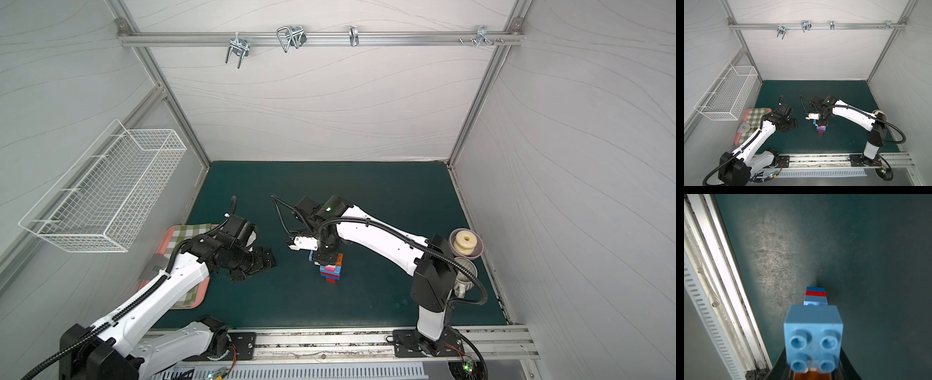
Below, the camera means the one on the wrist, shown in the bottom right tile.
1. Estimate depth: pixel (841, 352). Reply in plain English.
Estimated at 8 cm.
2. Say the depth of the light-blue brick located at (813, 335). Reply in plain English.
I'd say 6 cm.
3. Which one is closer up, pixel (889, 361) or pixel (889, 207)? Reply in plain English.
The nearer one is pixel (889, 207).
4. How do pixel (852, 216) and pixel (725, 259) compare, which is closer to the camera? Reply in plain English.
Looks like pixel (852, 216).
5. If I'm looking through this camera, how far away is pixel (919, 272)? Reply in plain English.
Around 22 cm.
